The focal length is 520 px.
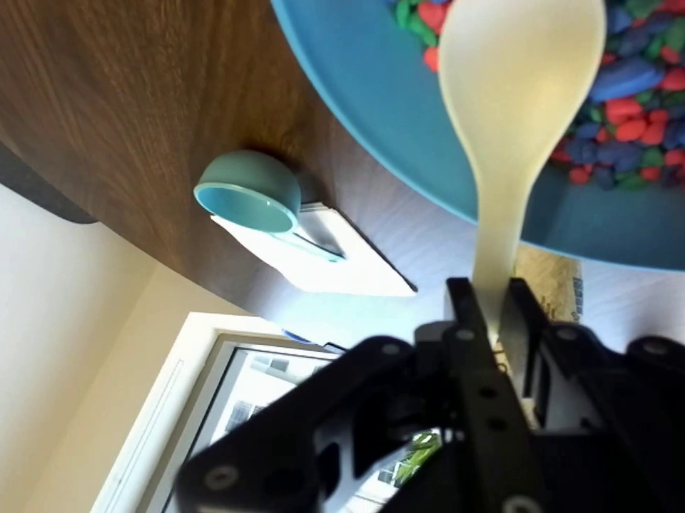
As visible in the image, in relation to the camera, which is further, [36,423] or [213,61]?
[36,423]

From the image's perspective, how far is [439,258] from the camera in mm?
364

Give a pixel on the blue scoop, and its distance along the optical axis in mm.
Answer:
[250, 189], 290 mm

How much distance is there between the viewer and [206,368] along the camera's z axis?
1689 mm

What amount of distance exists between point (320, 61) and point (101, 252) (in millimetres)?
1831

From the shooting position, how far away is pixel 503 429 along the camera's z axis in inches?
3.37

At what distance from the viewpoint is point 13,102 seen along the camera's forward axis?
37.5cm

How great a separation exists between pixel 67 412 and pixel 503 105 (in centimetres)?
183.9

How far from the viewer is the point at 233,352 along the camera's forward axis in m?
1.731

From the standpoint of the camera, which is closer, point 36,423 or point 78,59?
point 78,59

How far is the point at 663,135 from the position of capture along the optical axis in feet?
0.444

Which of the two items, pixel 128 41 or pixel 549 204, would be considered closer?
pixel 549 204

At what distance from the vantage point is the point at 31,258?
1631mm

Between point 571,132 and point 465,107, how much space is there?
4.1 cm

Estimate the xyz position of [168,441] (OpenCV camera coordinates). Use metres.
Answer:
(-0.497, 0.533, 1.556)

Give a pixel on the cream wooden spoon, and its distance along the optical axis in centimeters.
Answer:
(521, 72), 12.6 centimeters

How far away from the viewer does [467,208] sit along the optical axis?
16.6cm

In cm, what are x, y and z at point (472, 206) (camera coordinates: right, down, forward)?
(4.2, -1.6, 16.6)

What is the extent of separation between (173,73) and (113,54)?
0.113 ft
